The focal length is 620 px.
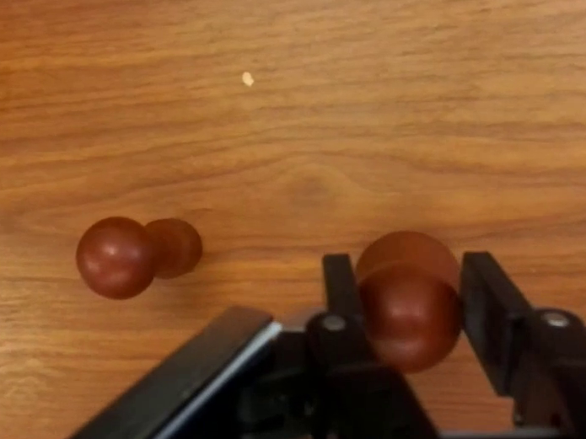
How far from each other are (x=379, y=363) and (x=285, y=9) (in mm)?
177

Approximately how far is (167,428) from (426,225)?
0.536 feet

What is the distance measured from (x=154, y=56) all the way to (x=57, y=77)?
46mm

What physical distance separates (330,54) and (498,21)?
0.209 ft

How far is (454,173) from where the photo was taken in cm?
23.3

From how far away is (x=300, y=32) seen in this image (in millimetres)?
246

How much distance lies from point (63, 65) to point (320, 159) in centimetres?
12.1

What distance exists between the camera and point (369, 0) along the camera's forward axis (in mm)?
238

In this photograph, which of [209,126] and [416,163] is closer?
[416,163]

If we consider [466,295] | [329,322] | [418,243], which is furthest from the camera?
[418,243]

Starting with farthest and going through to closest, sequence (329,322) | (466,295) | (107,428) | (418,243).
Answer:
(418,243), (466,295), (329,322), (107,428)

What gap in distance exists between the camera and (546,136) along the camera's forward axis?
8.84 inches

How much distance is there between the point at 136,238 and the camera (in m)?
0.21

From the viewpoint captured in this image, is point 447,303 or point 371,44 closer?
point 447,303

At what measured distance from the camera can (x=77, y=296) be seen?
27.6cm

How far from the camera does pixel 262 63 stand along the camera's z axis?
0.820ft

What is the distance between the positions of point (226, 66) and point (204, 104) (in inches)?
0.70

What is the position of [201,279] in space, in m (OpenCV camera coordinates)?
(-0.038, 0.025, 0.261)

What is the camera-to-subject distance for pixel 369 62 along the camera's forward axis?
23.9 centimetres

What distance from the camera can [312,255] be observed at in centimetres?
24.9

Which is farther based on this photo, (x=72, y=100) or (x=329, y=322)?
(x=72, y=100)

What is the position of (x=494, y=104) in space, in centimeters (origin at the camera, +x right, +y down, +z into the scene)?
(7.5, -4.3, 22.9)

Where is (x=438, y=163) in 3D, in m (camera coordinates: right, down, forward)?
(0.056, -0.021, 0.235)
